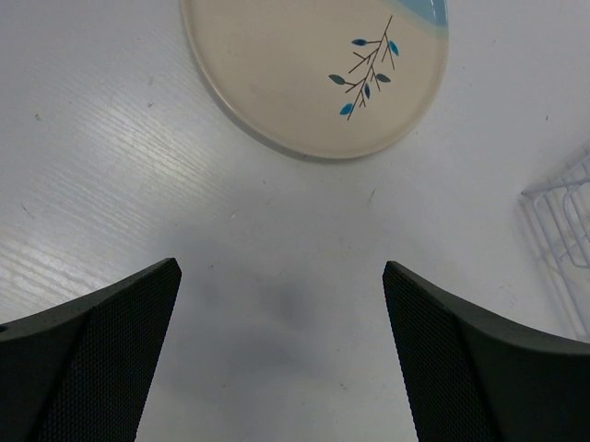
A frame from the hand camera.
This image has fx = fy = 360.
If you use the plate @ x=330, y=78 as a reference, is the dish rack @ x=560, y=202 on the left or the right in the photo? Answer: Right.
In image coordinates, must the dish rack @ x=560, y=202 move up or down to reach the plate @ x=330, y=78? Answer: Up.
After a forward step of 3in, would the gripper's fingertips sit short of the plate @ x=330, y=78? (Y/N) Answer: Y.
